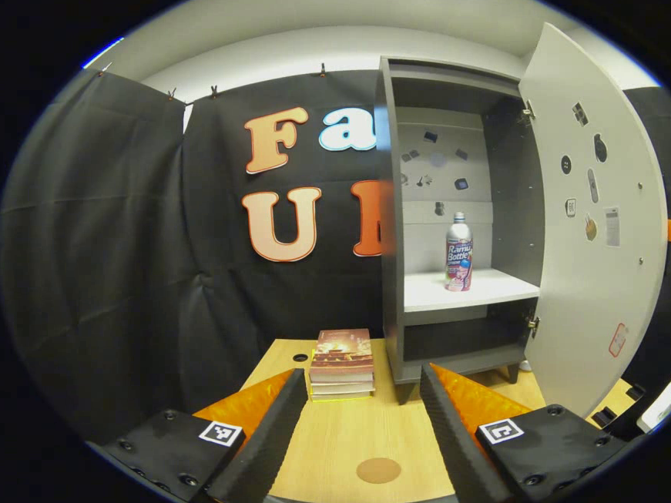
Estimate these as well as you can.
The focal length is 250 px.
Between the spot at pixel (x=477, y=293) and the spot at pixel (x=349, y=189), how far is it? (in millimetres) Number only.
657
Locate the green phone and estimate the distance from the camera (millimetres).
not in view
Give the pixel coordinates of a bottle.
(x=458, y=253)
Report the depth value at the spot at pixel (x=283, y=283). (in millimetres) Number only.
1035
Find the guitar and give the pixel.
guitar not found
